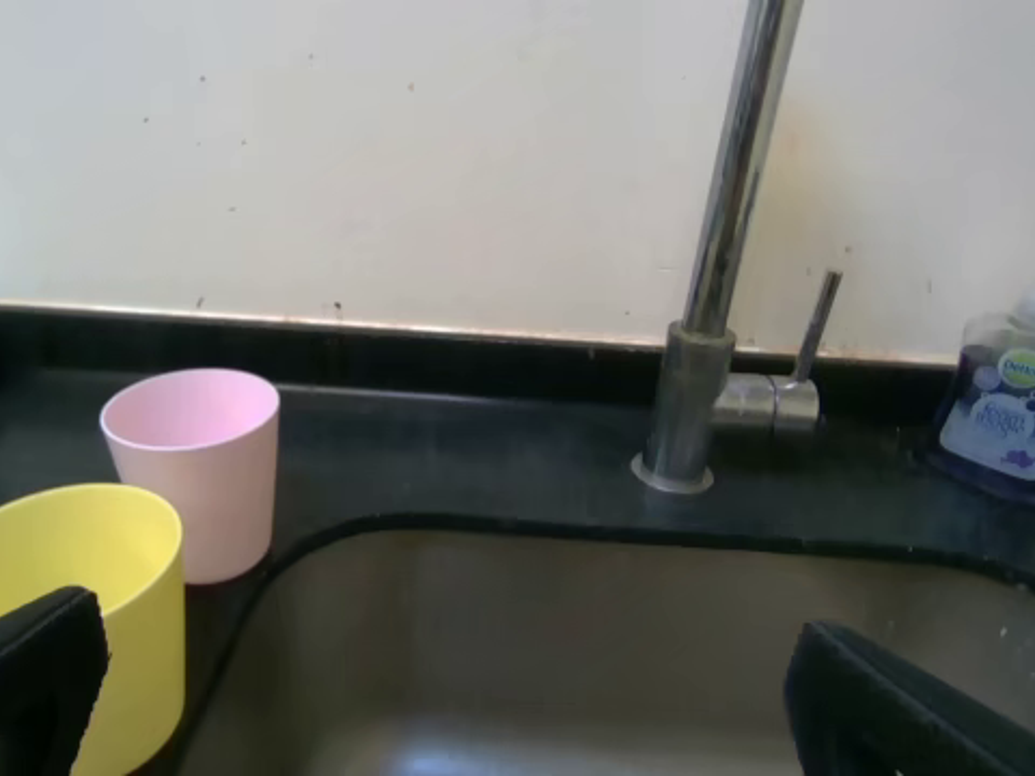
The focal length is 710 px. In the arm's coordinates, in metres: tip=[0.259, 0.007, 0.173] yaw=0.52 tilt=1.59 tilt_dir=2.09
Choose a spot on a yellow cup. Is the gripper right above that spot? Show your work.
Yellow cup: at (87, 535)
Going straight down, the gripper lands: below the picture
Offset right in the picture ≈ -0.136 m
Offset up in the picture ≈ 0.137 m
Picture right, in the arm's axes = (cos(yaw), sin(yaw)) = (cos(0.52), sin(0.52)) = (0.868, 0.497)
Picture up, in the arm's axes = (-sin(yaw), cos(yaw)) = (-0.497, 0.868)
Move = offset right * picture right + offset up * picture up = -0.136 * (0.868, 0.497) + 0.137 * (-0.497, 0.868) = (-0.186, 0.051) m
Goal = tip + move = (0.259, 0.007) + (-0.186, 0.051) = (0.073, 0.058) m
Distance to move = sqrt((-0.186)^2 + 0.051^2) = 0.193 m
Lined up (within 0.02 m)? 0.193 >= 0.02, so no
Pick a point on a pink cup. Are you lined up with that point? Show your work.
Pink cup: at (192, 421)
Going straight down, the gripper lands: below the picture
Offset right in the picture ≈ -0.125 m
Offset up in the picture ≈ 0.223 m
Picture right, in the arm's axes = (cos(yaw), sin(yaw)) = (cos(0.52), sin(0.52)) = (0.868, 0.497)
Picture up, in the arm's axes = (-sin(yaw), cos(yaw)) = (-0.497, 0.868)
Move = offset right * picture right + offset up * picture up = -0.125 * (0.868, 0.497) + 0.223 * (-0.497, 0.868) = (-0.219, 0.131) m
Goal = tip + move = (0.259, 0.007) + (-0.219, 0.131) = (0.040, 0.138) m
Distance to move = sqrt((-0.219)^2 + 0.131^2) = 0.255 m
Lined up (within 0.02 m)? 0.255 >= 0.02, so no
